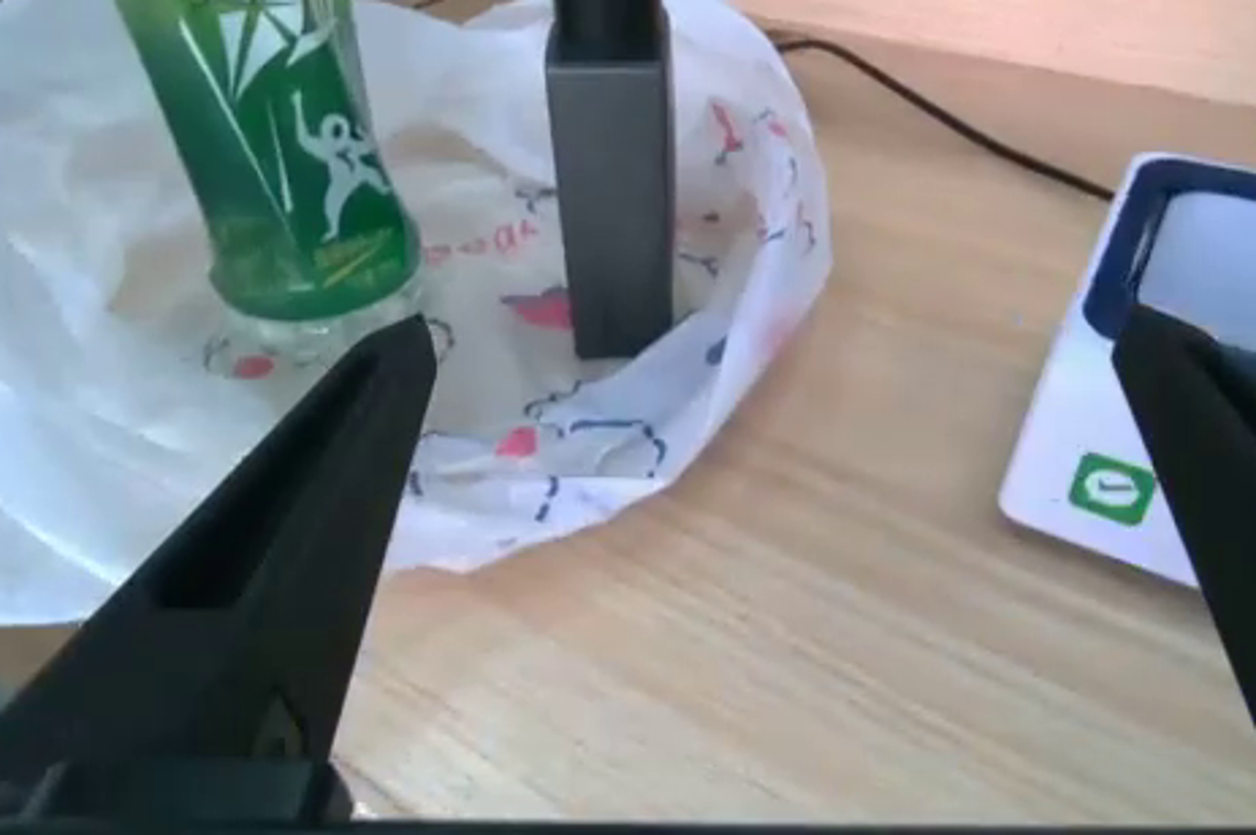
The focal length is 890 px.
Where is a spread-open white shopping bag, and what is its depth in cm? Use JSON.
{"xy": [14, 218], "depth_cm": 24.3}
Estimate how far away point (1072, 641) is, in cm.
24.7
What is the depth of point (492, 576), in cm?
25.8
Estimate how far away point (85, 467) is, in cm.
23.5
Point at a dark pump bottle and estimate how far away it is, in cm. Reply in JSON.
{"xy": [609, 131], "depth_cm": 25.7}
